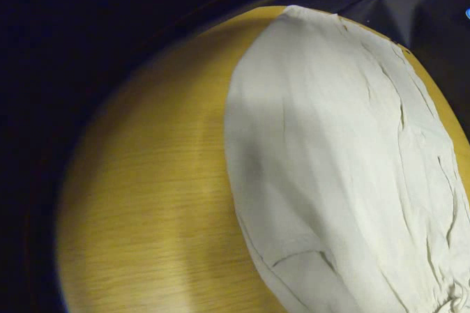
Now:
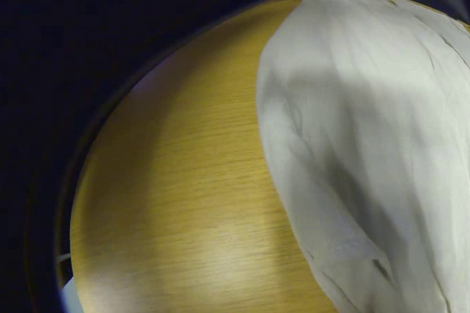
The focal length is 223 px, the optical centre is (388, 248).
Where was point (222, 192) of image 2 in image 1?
[198, 204]
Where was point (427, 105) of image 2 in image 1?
[361, 135]
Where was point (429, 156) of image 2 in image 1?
[364, 178]
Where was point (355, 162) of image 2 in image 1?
[308, 183]
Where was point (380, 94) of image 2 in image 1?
[325, 125]
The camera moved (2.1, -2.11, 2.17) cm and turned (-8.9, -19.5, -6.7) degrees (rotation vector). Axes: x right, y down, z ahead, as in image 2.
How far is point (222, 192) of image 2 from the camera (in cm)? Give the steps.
Same point in image 1: (198, 204)
Lens distortion: too large to triangulate
Depth ≈ 9.1 cm
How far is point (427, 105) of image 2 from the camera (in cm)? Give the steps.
Same point in image 1: (361, 135)
Lens distortion: too large to triangulate
Depth ≈ 15.4 cm
